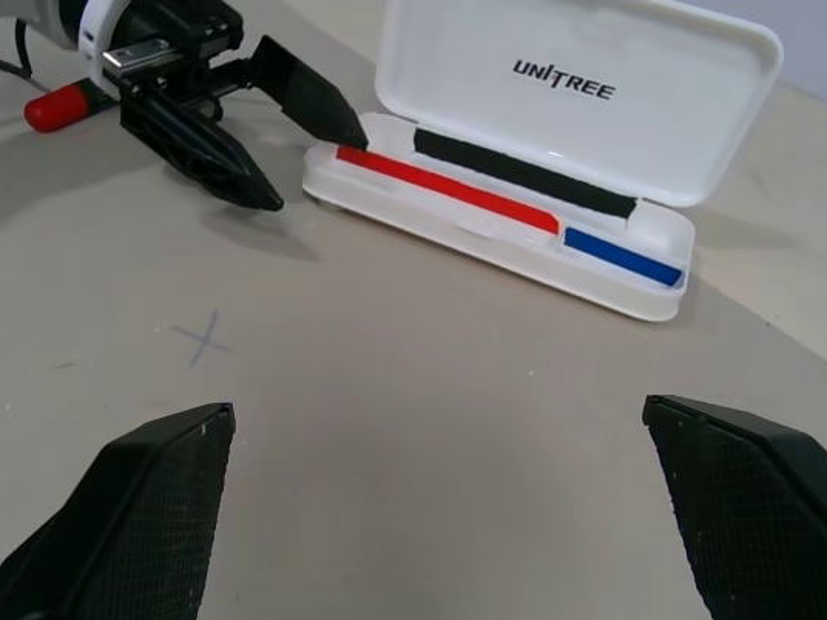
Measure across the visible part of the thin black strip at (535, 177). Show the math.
True span ~ 13.3 cm
Endpoints: (415, 138), (634, 210)
Span in pixels = sqrt((634 - 415)**2 + (210 - 138)**2) = 231 px
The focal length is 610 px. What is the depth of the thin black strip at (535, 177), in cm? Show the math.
Distance = focal length * true span / span in pixels = 610 * 13.3 / 231 = 35.1 cm
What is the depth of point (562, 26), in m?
0.311
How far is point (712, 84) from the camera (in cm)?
30.4
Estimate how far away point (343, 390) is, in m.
0.227
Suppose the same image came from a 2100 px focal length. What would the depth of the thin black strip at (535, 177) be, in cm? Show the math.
Distance = focal length * true span / span in pixels = 2100 * 13.3 / 231 = 120.9 cm
